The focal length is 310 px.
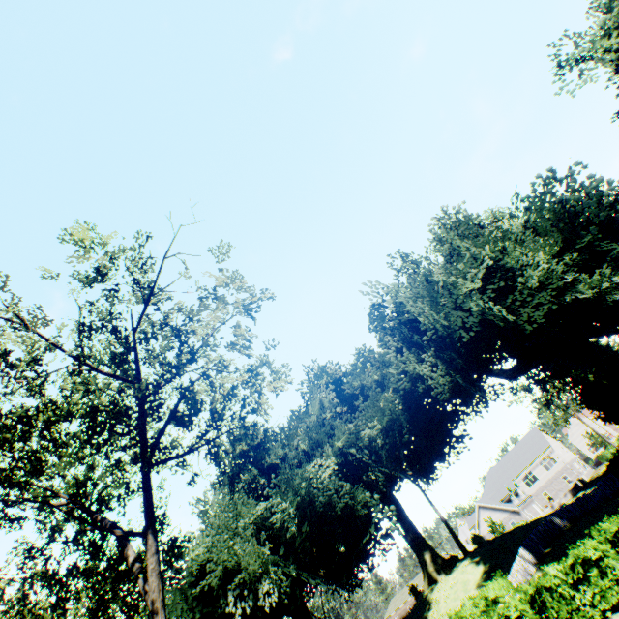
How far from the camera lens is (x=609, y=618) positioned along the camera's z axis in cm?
1164

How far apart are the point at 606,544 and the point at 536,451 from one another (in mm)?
63598

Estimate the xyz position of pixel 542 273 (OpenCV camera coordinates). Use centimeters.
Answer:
(1477, -230, 1966)

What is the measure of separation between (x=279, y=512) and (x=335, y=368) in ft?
66.3

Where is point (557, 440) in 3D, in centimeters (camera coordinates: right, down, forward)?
(5406, 2856, 6744)

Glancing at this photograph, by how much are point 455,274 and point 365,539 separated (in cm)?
2443

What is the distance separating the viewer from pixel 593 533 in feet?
41.8

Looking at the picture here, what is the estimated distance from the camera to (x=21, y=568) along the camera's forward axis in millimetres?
12344

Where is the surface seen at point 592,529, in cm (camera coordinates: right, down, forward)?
(1204, 936, 1317)

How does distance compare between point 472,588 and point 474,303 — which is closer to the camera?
point 474,303

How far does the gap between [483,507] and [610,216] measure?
5806 centimetres

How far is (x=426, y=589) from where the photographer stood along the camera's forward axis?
3688 cm

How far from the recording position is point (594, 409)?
4169cm

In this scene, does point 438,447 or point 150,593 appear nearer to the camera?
point 150,593

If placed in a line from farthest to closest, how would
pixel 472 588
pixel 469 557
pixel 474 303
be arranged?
1. pixel 469 557
2. pixel 472 588
3. pixel 474 303

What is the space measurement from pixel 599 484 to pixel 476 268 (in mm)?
28844

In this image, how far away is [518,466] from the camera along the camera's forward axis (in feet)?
210

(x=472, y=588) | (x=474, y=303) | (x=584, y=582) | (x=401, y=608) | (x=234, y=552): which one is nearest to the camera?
(x=584, y=582)

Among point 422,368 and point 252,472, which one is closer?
point 422,368

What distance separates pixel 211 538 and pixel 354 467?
1588 centimetres

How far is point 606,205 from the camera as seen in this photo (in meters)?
21.5

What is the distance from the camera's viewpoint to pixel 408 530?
39062 mm

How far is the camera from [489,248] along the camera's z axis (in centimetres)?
2030
